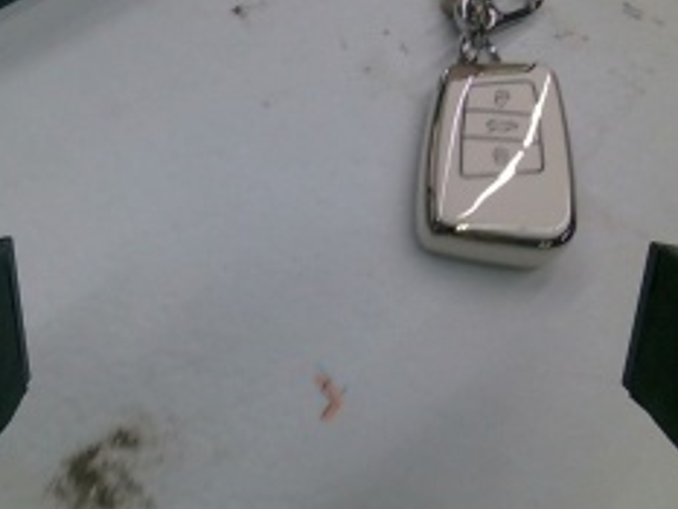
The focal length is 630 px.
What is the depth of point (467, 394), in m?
0.158
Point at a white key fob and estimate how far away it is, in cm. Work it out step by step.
Position in the image: (496, 205)
Edges: (422, 161), (570, 167)
Apparent size = √((570 − 422)² + (167 − 161)²) = 148 px
Real size ≈ 4.0 cm
Distance from the camera = focal length × real size ÷ apparent size = 630 × 4.0 ÷ 148 = 17.0 cm
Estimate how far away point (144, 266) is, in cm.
17.2
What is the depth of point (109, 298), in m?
0.167
